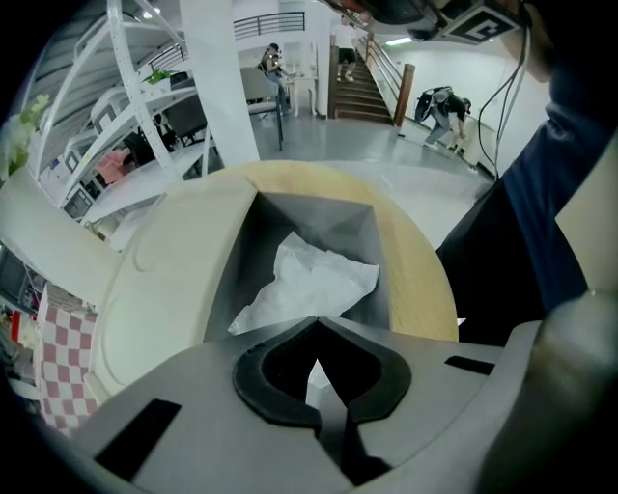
What's the depth to point (x=407, y=204) in feet? Answer: 3.2ft
Check if point (x=416, y=181) is closer to camera than point (x=386, y=142). Answer: yes
distance camera point (x=442, y=295)
Give it in feet. Answer: 0.5ft
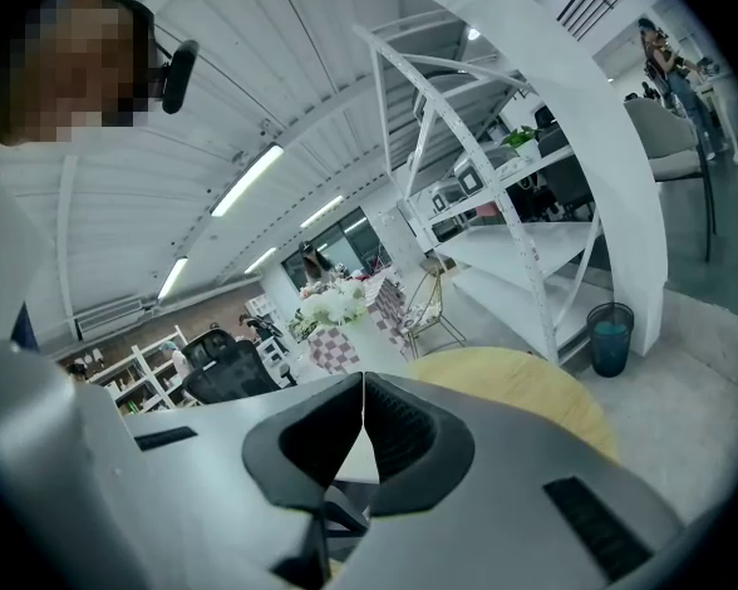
What's the depth to the table at (x=530, y=392) in feet? Answer: 0.8ft
Check if point (x=244, y=353) is closer to camera than point (x=252, y=261). Answer: yes
distance camera point (x=212, y=291)
Give it in feet. Answer: 13.1ft
